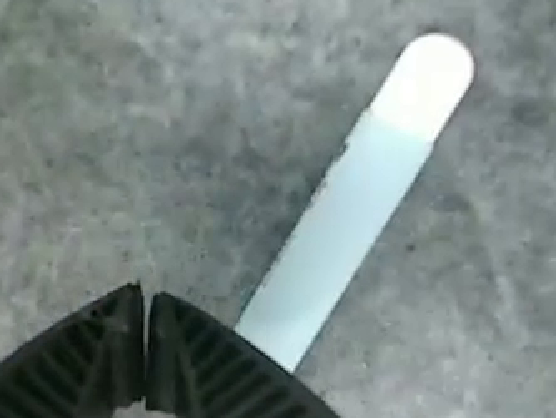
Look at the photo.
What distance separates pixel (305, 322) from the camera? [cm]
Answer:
12.8
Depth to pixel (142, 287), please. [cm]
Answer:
13.0
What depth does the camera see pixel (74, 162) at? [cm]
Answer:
12.4
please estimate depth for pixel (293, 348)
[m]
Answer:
0.129
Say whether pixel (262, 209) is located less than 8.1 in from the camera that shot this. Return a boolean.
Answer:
true
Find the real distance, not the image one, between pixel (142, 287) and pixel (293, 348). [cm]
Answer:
2.8
